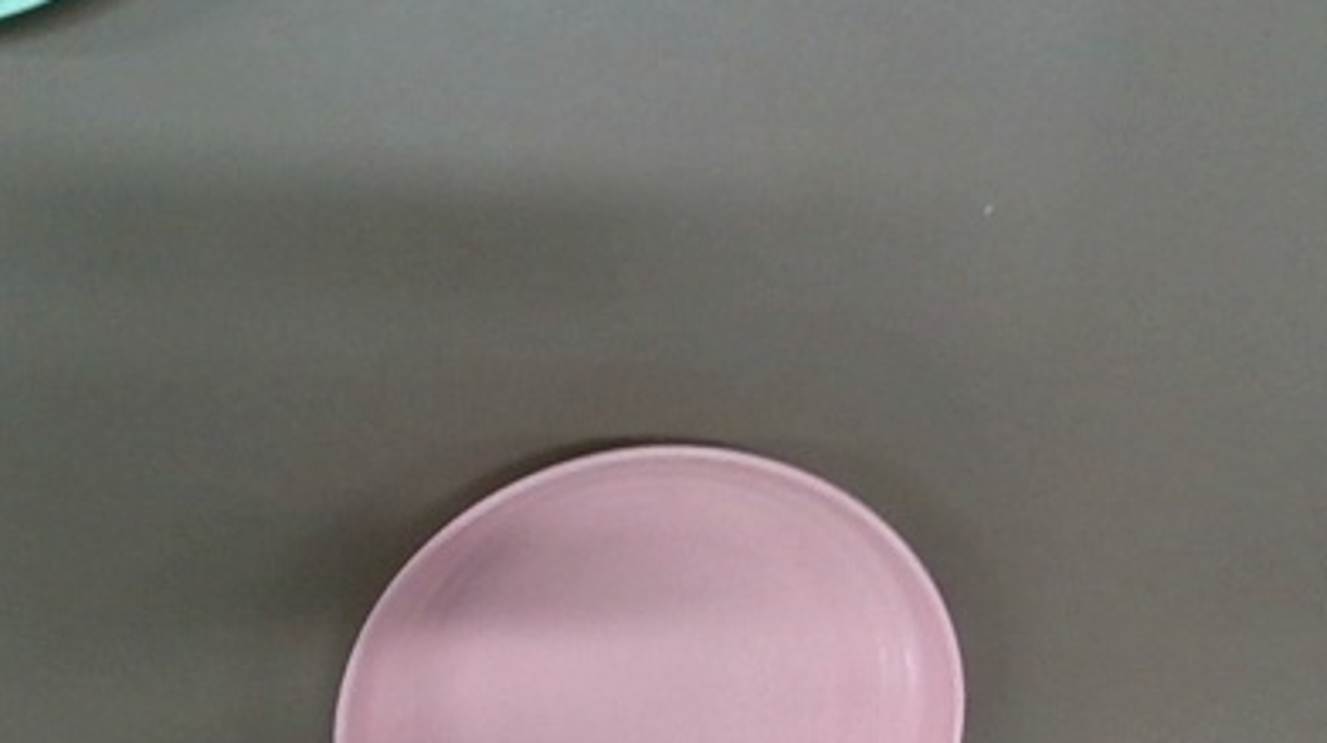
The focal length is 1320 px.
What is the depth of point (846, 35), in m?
0.37
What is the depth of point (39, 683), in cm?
39.6
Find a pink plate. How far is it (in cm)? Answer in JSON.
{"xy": [649, 707], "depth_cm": 43.3}
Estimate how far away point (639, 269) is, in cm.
38.3
